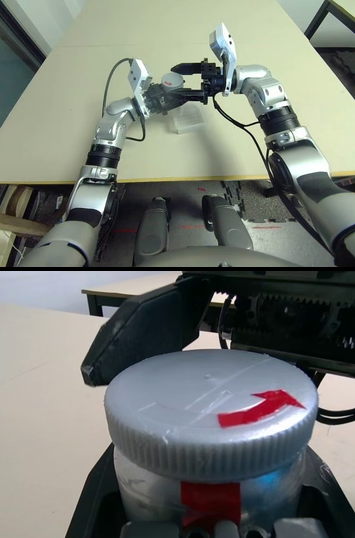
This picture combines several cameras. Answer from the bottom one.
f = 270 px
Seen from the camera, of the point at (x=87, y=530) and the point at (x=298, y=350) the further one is the point at (x=298, y=350).
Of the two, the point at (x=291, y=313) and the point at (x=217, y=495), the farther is the point at (x=291, y=313).
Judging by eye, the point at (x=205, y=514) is 0.066 m from the camera.
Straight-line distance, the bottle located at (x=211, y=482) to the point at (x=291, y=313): 0.092 m.
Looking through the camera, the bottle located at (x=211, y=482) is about 0.063 m away.
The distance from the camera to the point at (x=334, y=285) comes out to 0.099 m.
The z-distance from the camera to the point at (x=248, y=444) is 0.059 m.
